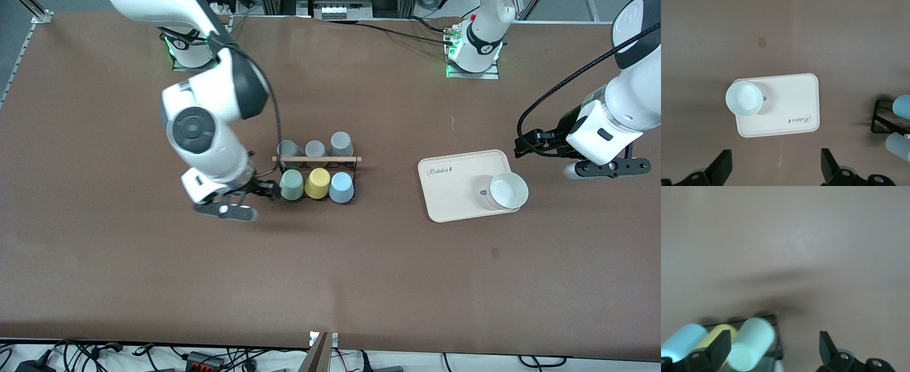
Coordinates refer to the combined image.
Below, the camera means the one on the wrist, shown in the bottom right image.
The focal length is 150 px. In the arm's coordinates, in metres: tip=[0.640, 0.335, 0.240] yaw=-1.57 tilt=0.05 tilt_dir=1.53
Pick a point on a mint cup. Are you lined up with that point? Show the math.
Mint cup: pixel (752, 343)
Spot straight below the gripper: (785, 291)
Gap right in the picture ~ -0.054 m
Gap up in the picture ~ -0.064 m
Picture right, in the arm's axes = (cos(yaw), sin(yaw)) = (cos(-1.57), sin(-1.57)) = (0.001, -1.000)
Picture up, in the arm's axes = (-sin(yaw), cos(yaw)) = (1.000, 0.001)
Move = gap right * picture right + gap up * picture up = -0.054 * (0.001, -1.000) + (-0.064) * (1.000, 0.001) = (-0.064, 0.054) m
Goal = tip + move = (0.640, 0.335) + (-0.064, 0.054) = (0.576, 0.389) m
Length of the move = sqrt((-0.064)**2 + 0.054**2) = 0.084 m
Lined up (within 0.02 m)? 0.084 >= 0.02, so no
